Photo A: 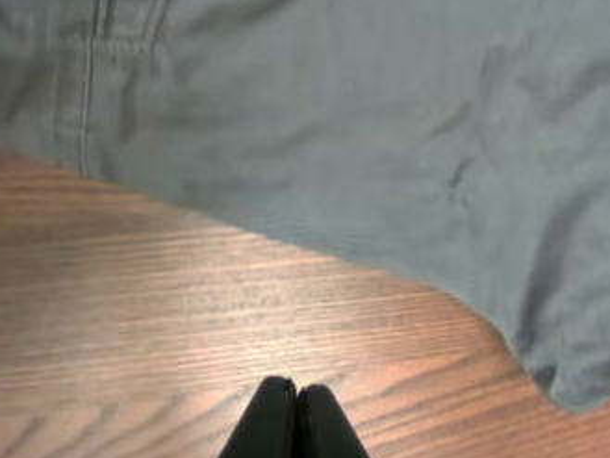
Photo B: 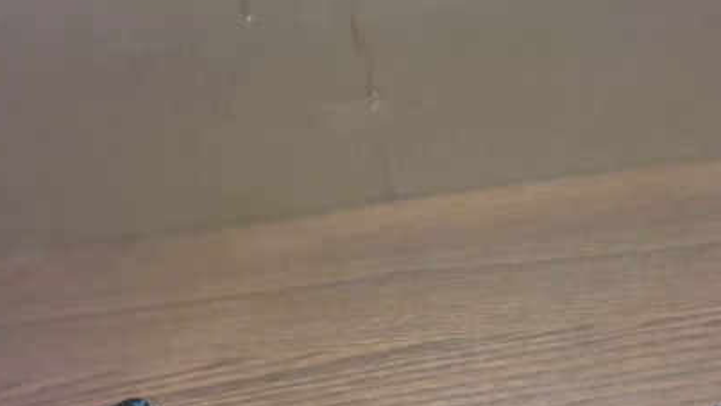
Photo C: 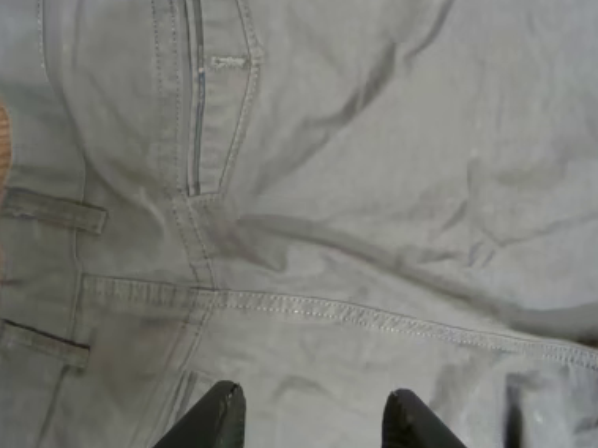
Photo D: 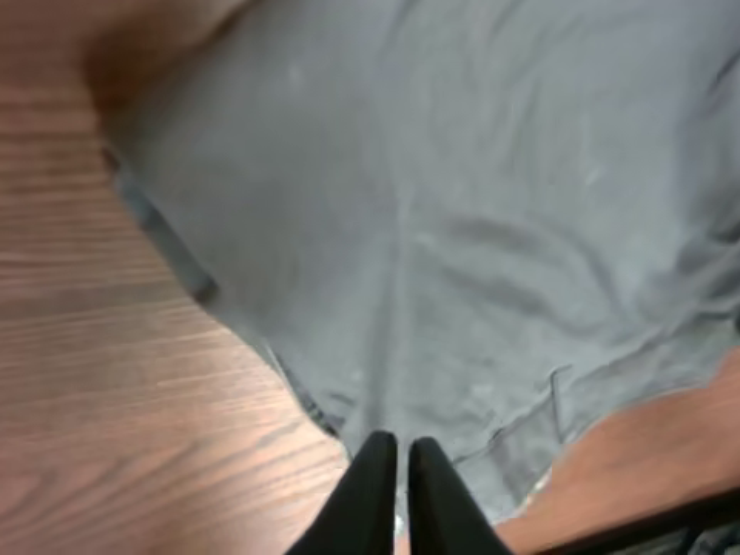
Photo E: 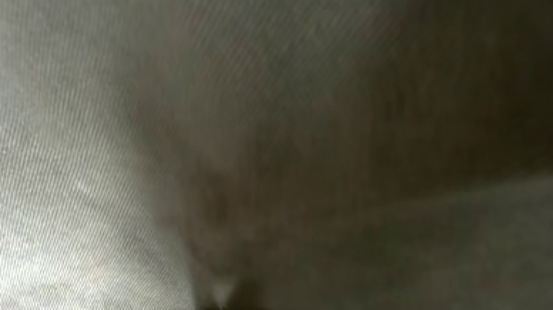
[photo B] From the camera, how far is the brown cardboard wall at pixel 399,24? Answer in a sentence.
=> The camera's distance to the brown cardboard wall at pixel 399,24 comes out to 56.3 cm.
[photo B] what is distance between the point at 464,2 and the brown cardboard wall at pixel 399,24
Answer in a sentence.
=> The vector from the point at 464,2 to the brown cardboard wall at pixel 399,24 has a length of 6.5 cm.
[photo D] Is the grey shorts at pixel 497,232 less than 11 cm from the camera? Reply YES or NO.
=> NO
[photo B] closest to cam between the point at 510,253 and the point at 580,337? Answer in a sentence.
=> Between the point at 510,253 and the point at 580,337, the one more in the foreground is the point at 580,337.
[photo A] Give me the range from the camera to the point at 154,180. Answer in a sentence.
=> The z-distance from the camera to the point at 154,180 is 24.1 cm.
